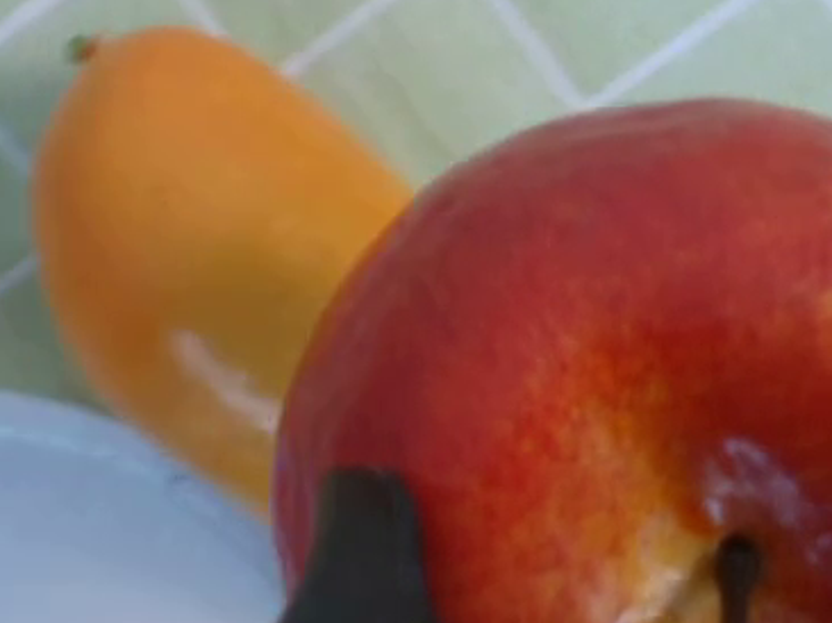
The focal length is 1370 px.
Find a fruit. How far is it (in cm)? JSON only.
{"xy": [205, 203], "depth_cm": 21.9}
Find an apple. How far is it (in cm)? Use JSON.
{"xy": [664, 355], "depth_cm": 10.6}
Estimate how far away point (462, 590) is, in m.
0.103
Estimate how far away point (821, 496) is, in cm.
10.6
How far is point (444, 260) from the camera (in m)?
0.113
